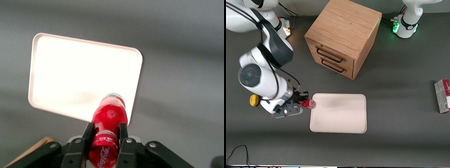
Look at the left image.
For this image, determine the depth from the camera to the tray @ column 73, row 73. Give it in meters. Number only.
0.444
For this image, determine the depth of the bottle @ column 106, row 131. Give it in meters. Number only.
0.128
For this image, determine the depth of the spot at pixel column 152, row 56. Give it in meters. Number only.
0.403
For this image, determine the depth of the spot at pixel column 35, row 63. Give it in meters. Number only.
0.460
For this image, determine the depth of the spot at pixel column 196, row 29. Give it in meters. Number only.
0.375
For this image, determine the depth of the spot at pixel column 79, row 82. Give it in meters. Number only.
0.446
